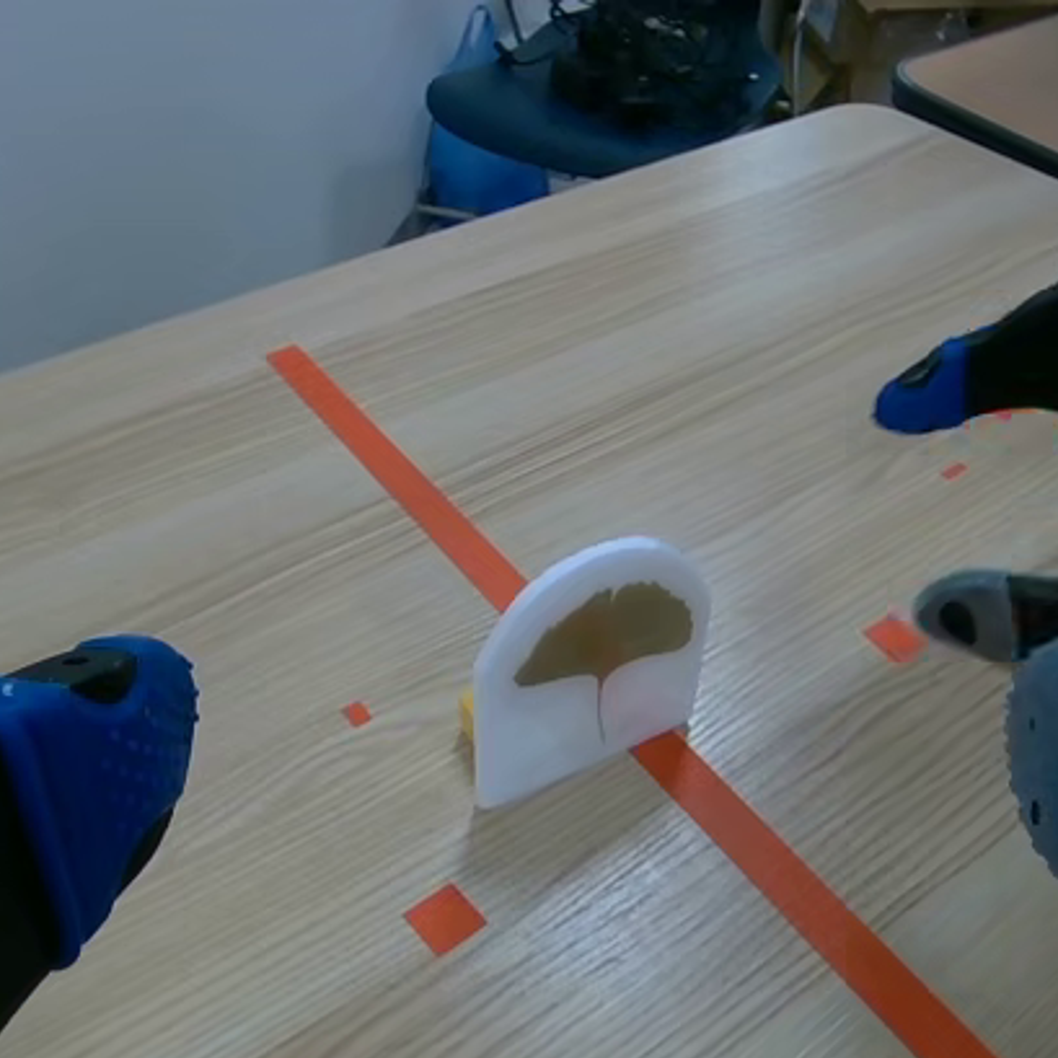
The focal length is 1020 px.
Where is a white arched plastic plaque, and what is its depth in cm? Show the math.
Position in the image: (552, 730)
Edge pixels: (475, 709), (709, 603)
Span in the image = √((709 − 475)² + (709 − 603)²) = 257 px
Physical span ≈ 8.5 cm
Depth = focal length × physical span / span in the image = 1020 × 8.5 / 257 = 33.7 cm
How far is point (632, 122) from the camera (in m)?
1.462
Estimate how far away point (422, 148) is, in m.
1.755
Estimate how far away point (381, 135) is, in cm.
163.5
